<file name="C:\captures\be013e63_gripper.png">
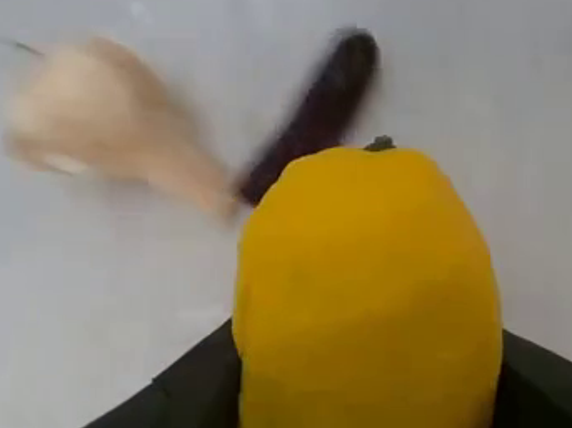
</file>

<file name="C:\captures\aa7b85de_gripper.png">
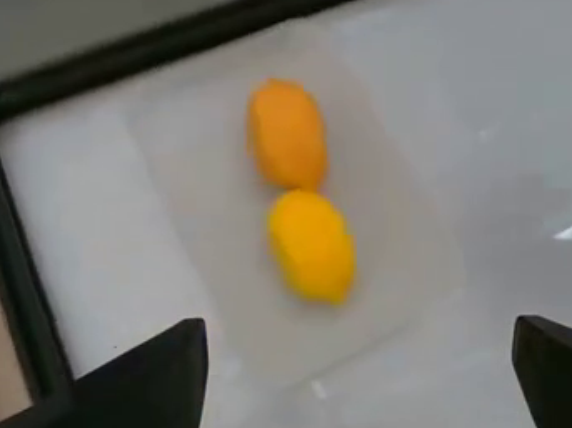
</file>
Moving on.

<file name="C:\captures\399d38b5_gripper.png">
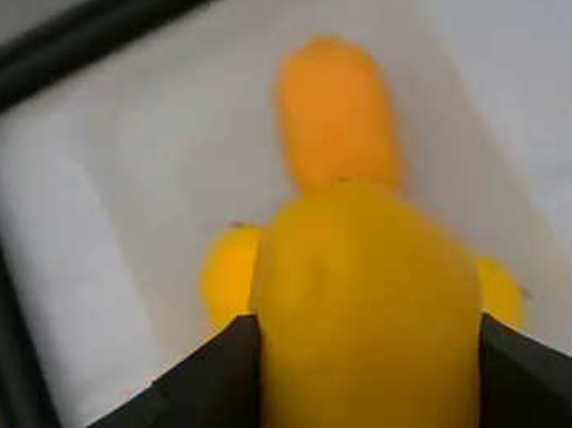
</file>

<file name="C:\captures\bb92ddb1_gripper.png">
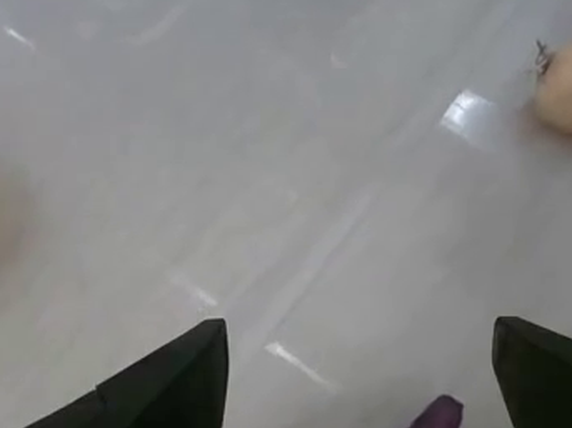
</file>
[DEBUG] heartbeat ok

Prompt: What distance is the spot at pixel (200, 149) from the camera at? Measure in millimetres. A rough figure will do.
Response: That's 292 mm.

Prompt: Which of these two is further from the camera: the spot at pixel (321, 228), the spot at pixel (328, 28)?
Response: The spot at pixel (328, 28).

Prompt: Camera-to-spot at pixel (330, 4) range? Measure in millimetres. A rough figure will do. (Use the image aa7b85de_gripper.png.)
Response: It's 413 mm away.

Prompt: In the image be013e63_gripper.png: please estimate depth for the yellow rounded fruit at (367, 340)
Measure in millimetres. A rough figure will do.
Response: 74 mm.

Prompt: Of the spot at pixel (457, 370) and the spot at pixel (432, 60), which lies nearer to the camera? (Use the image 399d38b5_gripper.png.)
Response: It's the spot at pixel (457, 370).

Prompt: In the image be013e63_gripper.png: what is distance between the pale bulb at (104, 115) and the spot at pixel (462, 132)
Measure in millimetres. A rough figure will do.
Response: I'd say 102 mm.

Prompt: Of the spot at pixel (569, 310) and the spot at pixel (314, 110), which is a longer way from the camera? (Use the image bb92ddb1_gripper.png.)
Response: The farther one is the spot at pixel (314, 110).

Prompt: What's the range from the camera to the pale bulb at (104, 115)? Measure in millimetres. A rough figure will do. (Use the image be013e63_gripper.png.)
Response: Close to 145 mm.

